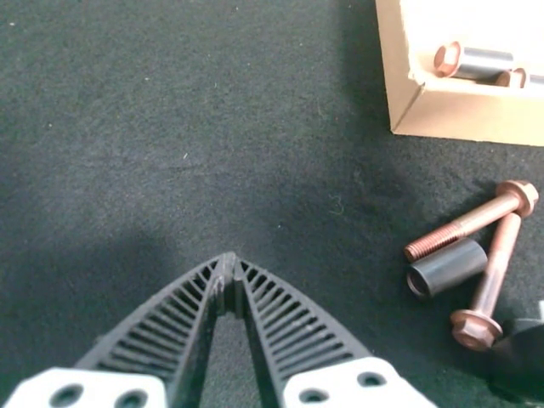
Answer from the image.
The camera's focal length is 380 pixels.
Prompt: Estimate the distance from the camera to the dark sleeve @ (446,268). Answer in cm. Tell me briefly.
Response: Maybe 16.9 cm.

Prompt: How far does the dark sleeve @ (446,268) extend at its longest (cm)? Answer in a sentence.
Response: It measures roughly 3.7 cm.

